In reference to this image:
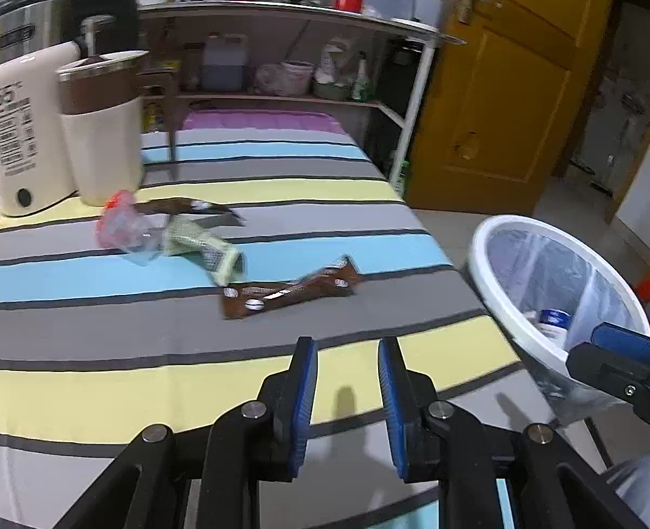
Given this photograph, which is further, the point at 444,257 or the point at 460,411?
the point at 444,257

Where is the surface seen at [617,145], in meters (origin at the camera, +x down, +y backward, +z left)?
(-1.243, -2.267, -3.036)

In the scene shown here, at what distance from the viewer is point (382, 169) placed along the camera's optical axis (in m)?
1.280

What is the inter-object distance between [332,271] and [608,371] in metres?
0.176

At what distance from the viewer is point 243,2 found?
63.2 cm

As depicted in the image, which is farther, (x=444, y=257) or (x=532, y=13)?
(x=532, y=13)

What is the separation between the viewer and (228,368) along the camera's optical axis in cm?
17.2

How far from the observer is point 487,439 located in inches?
2.65

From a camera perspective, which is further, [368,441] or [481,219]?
[481,219]

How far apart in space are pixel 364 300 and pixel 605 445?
3.094ft

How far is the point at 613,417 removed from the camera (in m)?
0.573

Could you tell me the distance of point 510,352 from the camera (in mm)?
205

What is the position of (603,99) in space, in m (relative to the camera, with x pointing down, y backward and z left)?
(-1.523, -1.931, -2.530)

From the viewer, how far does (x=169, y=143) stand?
11.03 inches

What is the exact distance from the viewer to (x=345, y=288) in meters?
0.226

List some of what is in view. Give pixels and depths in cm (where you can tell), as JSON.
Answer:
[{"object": "green-white wrapper", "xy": [203, 247], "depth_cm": 20.4}, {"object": "kitchen shelf", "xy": [300, 11], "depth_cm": 70.7}, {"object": "striped cloth", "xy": [85, 390], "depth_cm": 13.9}, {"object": "brown wrapper", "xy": [289, 295], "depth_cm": 21.0}, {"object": "yellow door", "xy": [516, 43], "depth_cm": 89.1}, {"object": "white lined bin", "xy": [494, 271]}]

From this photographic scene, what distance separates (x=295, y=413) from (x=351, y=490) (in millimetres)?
86

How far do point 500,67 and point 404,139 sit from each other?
52.4 cm
